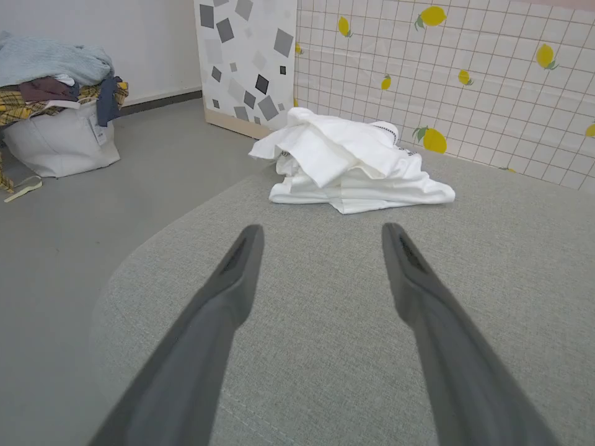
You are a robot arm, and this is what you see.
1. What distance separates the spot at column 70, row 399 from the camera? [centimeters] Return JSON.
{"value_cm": 53.8}
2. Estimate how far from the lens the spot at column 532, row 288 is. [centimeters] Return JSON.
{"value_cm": 25.9}
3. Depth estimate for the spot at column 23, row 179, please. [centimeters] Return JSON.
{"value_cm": 107.5}
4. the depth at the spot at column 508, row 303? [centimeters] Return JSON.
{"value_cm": 24.8}
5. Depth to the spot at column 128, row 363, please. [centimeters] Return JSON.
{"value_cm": 24.7}
